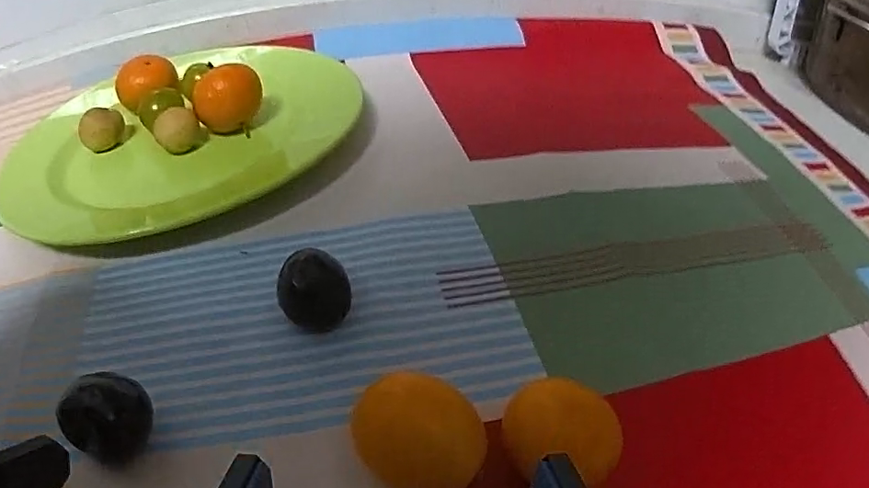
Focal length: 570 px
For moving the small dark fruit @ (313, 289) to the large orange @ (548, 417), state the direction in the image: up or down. Down
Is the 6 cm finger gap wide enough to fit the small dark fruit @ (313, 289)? Yes
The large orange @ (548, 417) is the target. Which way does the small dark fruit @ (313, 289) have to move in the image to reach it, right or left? Right
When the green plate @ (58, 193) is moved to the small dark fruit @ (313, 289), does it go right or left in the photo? Right
